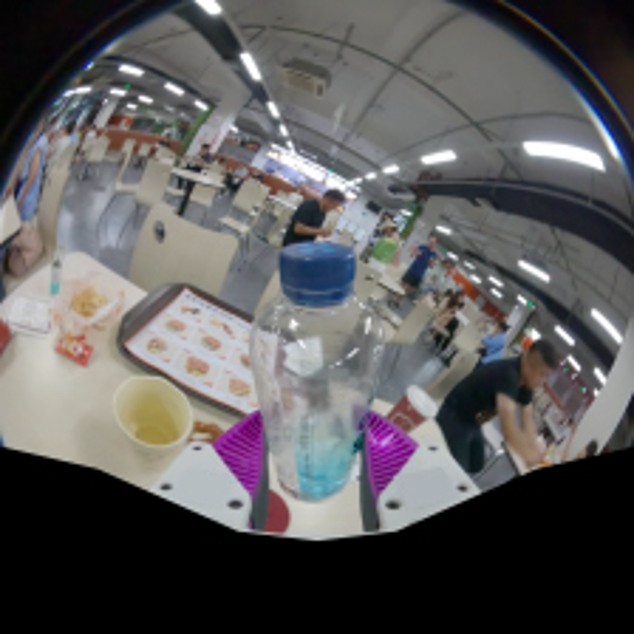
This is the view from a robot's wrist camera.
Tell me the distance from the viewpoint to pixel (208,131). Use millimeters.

Roughly 4478 mm.

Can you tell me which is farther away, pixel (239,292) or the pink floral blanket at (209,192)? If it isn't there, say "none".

none

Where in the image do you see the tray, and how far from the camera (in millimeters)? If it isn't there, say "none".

(193,343), 420 mm

